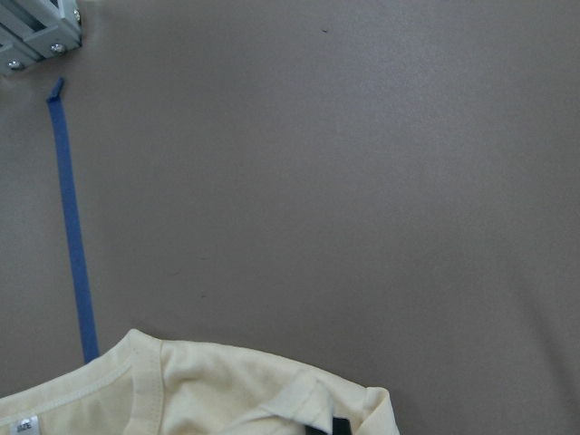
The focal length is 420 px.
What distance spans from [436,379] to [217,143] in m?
0.18

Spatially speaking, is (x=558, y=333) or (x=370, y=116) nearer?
(x=558, y=333)

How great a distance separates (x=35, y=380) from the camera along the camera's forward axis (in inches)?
9.77

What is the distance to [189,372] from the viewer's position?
22.9cm

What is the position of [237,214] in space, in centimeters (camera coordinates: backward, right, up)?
(-24.5, -3.1, 0.1)

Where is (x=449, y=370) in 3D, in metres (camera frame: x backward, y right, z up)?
(-0.208, 0.079, -0.077)

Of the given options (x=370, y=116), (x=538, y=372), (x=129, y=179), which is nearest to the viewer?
(x=538, y=372)

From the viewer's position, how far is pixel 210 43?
27.2cm

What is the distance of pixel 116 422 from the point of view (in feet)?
0.76

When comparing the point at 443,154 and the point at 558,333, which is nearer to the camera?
the point at 558,333

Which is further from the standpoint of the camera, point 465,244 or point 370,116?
point 370,116

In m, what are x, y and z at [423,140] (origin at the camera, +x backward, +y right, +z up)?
(-0.234, 0.074, 0.042)

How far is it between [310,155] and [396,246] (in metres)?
0.07

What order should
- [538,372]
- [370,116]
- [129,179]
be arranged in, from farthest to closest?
[129,179] > [370,116] > [538,372]

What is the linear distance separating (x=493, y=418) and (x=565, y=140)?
14.6 centimetres

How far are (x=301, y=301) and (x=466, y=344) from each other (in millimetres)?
86

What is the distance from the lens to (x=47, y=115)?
28.5cm

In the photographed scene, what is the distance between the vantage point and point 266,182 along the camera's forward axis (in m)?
0.25

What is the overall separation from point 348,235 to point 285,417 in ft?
0.32

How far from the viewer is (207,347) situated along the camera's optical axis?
230mm

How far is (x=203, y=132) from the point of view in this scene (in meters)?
0.26

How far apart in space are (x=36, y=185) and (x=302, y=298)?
19.1cm

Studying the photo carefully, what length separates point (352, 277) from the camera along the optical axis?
0.23 m
